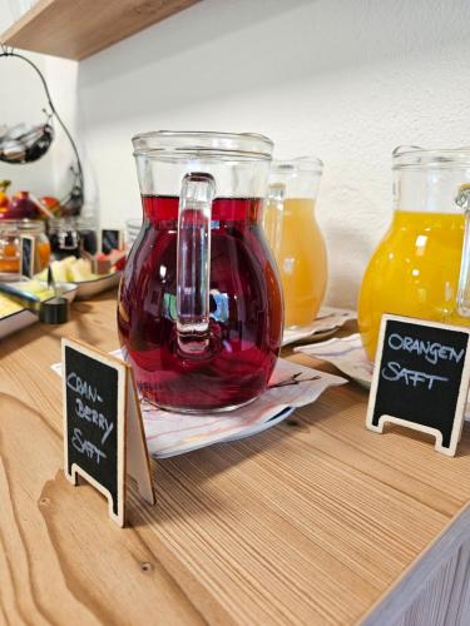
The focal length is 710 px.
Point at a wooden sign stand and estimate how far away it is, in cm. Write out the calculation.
Position in the image: (104, 427)
Endpoints: (79, 342), (124, 522)
Apparent size = sqrt((124 - 79)^2 + (522 - 342)^2) = 186 px
Physical size ≈ 12.0 cm
Distance = focal length * physical size / apparent size = 710 * 12.0 / 186 = 45.8 cm
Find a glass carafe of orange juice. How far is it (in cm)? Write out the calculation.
Position in the image: (297, 237)
Endpoints: (291, 160), (303, 327)
Apparent size = sqrt((303 - 291)^2 + (327 - 160)^2) = 167 px
Physical size ≈ 17.6 cm
Distance = focal length * physical size / apparent size = 710 * 17.6 / 167 = 74.8 cm
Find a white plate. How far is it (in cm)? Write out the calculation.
Position in the image: (97, 286)
Endpoints: (77, 293), (119, 277)
Apparent size = sqrt((119 - 77)^2 + (293 - 277)^2) = 45 px
Physical size ≈ 6.1 cm
Distance = focal length * physical size / apparent size = 710 * 6.1 / 45 = 96.2 cm
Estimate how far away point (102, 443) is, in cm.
45.9
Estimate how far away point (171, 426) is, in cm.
52.6
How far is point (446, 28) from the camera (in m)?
0.706
